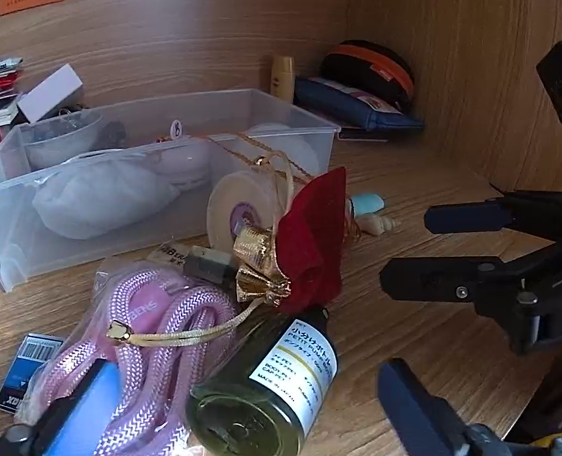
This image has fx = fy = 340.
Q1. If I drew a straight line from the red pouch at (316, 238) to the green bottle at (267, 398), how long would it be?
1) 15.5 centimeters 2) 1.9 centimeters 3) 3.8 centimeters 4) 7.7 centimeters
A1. 4

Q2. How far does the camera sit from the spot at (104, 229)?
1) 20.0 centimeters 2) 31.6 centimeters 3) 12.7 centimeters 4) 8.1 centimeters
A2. 1

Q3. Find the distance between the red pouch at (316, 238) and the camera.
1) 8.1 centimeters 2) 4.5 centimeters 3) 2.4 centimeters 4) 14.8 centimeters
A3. 4

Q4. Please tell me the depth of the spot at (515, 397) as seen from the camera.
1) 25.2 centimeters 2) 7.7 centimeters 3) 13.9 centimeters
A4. 3

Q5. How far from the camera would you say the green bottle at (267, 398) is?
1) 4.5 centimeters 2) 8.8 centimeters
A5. 2

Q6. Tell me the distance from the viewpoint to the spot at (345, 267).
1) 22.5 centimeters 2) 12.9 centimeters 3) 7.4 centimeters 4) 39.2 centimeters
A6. 1

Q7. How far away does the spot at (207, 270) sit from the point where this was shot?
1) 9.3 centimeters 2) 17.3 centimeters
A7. 2

